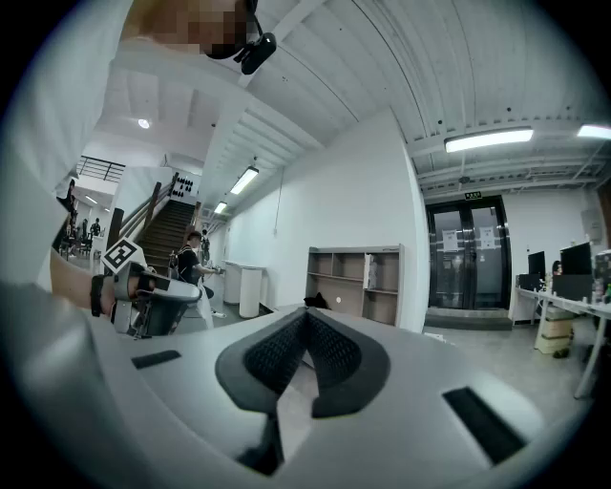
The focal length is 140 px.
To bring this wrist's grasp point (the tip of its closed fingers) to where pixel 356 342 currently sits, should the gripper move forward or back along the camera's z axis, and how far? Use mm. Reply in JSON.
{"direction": "back", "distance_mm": 44}

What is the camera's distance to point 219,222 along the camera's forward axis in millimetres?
4962

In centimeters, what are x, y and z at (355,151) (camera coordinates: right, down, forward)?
(55.8, -101.7, 148.7)

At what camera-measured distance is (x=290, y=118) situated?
147.5cm

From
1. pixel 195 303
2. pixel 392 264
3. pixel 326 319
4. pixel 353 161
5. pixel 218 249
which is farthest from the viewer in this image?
pixel 218 249

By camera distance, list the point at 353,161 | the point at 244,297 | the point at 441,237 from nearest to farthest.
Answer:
the point at 353,161 < the point at 244,297 < the point at 441,237

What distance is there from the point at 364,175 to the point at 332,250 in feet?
2.771

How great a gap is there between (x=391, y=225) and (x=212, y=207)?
18.885ft

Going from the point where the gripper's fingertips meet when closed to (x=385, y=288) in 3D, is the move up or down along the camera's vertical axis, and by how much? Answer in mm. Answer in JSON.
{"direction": "down", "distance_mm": 349}

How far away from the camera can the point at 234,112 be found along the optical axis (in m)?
1.308

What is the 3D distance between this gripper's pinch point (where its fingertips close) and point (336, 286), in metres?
1.366

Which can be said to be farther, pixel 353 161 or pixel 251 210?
pixel 251 210

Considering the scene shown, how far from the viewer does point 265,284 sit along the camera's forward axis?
2.434m

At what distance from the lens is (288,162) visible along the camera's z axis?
2.660 m

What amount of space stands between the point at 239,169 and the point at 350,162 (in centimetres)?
260.2

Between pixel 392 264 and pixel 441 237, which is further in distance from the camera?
pixel 441 237

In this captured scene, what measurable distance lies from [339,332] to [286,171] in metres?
2.941

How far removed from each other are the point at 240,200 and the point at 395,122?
15.033ft

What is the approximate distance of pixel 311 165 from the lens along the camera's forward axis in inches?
81.80

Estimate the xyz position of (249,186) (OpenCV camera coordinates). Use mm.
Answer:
(-1590, -1416, 3659)

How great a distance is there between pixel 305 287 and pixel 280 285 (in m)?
0.763

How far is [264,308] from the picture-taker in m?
2.335

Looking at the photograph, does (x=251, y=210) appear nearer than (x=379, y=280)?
No

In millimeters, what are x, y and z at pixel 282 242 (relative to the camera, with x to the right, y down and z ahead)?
(-411, 59, 2279)

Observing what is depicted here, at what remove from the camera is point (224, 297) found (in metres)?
2.354

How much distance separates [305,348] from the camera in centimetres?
9.9

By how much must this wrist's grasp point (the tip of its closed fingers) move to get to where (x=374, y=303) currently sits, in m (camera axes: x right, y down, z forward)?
(0.557, 0.480, 0.955)
